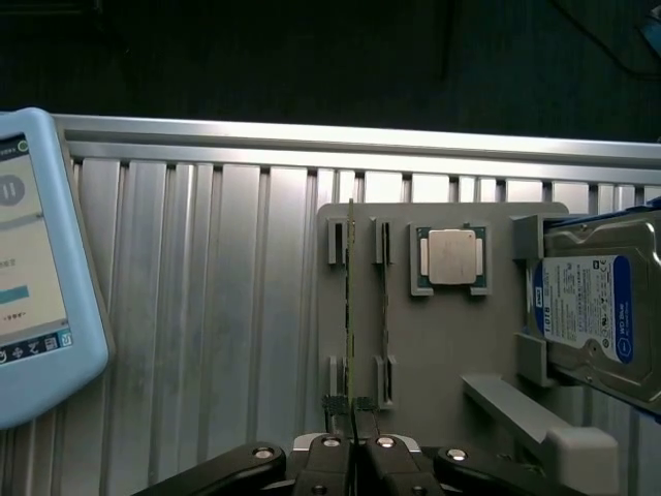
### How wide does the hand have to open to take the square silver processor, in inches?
The real-world width of the square silver processor is close to 1.7 inches.

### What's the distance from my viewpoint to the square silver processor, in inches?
Relative to the camera, the square silver processor sits at a depth of 12.6 inches.

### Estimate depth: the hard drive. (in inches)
The distance from the camera to the hard drive is 9.6 inches.

